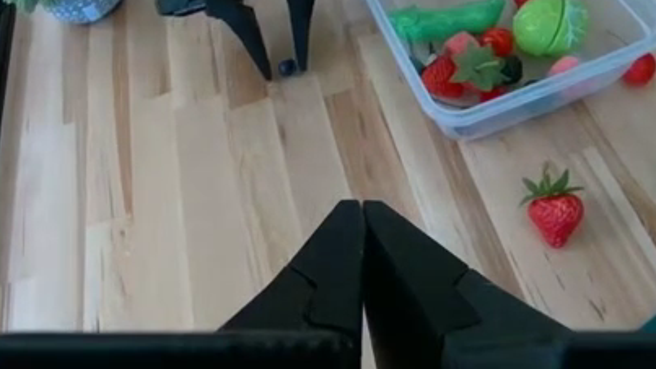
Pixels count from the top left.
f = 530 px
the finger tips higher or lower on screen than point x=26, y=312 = higher
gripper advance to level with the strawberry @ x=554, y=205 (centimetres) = 20.2
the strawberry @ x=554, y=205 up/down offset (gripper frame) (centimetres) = 9.9 down
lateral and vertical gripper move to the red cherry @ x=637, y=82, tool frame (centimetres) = 21.7 to the right / 3.6 down
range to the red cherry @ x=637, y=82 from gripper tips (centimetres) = 35.2
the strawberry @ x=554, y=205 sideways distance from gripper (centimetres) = 13.6 to the right
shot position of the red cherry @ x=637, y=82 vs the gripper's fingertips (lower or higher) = higher
